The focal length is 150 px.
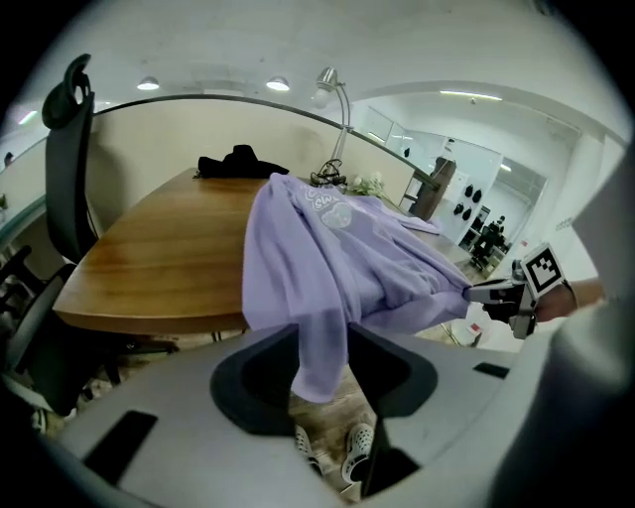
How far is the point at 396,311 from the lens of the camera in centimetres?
14.5

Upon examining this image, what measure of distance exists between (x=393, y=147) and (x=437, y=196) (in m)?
3.17

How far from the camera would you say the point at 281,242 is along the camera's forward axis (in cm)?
13.9

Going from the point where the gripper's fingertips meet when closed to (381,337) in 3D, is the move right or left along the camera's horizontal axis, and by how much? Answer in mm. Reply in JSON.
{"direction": "right", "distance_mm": 24}

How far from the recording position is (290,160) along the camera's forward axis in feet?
1.82

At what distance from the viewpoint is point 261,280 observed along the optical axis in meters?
0.12

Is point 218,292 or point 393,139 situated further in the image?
point 393,139

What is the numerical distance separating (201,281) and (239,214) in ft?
0.47

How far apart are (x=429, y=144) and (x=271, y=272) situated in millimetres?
4422

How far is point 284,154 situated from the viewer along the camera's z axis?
0.53 meters

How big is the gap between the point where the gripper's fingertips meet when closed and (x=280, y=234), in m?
0.09

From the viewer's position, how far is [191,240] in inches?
5.80

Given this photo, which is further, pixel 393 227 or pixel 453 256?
pixel 453 256

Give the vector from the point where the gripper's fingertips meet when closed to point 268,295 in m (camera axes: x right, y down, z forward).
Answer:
(-0.050, -0.018, 0.006)

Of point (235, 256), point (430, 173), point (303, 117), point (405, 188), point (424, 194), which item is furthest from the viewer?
point (430, 173)

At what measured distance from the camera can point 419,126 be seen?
2.58 meters

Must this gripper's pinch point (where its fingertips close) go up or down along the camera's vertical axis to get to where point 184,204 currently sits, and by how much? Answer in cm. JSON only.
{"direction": "up", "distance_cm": 13.7}

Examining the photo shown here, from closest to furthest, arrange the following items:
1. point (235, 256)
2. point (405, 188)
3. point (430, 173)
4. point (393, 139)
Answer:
1. point (235, 256)
2. point (405, 188)
3. point (430, 173)
4. point (393, 139)

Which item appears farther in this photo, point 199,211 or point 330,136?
point 330,136

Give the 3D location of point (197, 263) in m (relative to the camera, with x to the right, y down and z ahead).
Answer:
(-0.123, 0.011, 0.126)

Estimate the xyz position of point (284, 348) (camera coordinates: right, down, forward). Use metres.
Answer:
(-0.019, 0.052, 0.072)

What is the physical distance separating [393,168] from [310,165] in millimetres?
519

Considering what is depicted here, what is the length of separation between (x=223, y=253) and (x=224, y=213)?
103 millimetres

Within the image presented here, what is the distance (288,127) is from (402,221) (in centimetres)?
54.4

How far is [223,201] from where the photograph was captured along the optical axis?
246 mm

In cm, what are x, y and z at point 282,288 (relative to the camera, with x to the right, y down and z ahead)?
(-3.1, 3.0, 11.9)

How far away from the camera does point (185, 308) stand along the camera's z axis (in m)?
0.09
